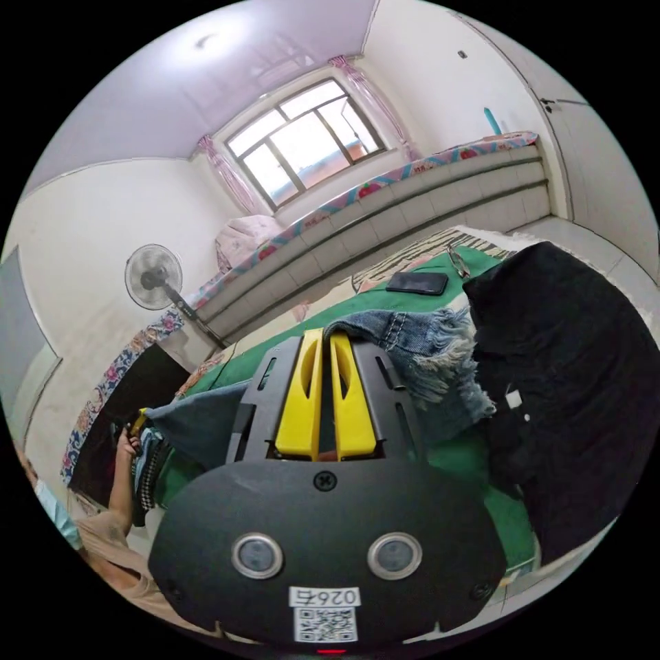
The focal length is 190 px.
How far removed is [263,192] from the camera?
2665 millimetres

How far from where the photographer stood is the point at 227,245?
2.232m

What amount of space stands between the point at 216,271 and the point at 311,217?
1.817 meters

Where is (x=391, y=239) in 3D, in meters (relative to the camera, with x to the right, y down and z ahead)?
(0.452, -0.707, 1.277)

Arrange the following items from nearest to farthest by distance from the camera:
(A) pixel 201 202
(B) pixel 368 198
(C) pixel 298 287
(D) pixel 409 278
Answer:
(D) pixel 409 278
(B) pixel 368 198
(C) pixel 298 287
(A) pixel 201 202

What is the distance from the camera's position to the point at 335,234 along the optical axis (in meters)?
1.297

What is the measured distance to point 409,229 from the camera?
3.991 feet

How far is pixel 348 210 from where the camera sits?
1.190 metres

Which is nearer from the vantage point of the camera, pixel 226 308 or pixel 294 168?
pixel 226 308

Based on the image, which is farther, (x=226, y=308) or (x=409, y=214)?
(x=226, y=308)

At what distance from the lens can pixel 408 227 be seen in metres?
1.212

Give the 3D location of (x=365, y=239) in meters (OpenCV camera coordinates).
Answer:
(0.258, -0.704, 1.299)

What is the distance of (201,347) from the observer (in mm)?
1806

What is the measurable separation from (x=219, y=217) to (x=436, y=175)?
9.874 feet

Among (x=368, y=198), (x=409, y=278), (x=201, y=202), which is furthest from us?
(x=201, y=202)

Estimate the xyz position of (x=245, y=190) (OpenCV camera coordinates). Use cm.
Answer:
(-138.9, -236.6, 242.8)

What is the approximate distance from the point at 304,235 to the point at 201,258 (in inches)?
69.63

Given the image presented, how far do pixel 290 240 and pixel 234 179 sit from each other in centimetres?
241.6

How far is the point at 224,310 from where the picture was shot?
1713 mm

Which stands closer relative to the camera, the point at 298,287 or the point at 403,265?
the point at 403,265

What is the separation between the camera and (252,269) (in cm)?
147.9

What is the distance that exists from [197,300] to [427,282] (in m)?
2.010

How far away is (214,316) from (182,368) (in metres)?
0.607
